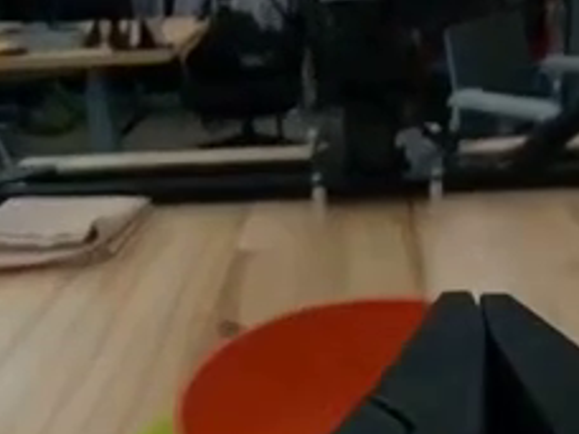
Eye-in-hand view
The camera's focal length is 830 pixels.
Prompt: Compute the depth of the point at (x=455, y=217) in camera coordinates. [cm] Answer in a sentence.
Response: Relative to the camera, the point at (x=455, y=217) sits at a depth of 72.4 cm.

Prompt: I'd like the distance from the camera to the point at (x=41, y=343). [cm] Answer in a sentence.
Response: The point at (x=41, y=343) sits 56.5 cm from the camera.

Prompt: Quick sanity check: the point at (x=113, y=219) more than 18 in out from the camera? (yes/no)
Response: yes

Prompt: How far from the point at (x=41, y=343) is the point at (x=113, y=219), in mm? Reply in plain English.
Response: Straight-line distance, the point at (x=113, y=219) to the point at (x=41, y=343): 178 mm.

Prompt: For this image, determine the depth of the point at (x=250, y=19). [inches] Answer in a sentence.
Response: The estimated depth of the point at (x=250, y=19) from the camera is 131.9 in.

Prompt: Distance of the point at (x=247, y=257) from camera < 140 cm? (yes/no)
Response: yes

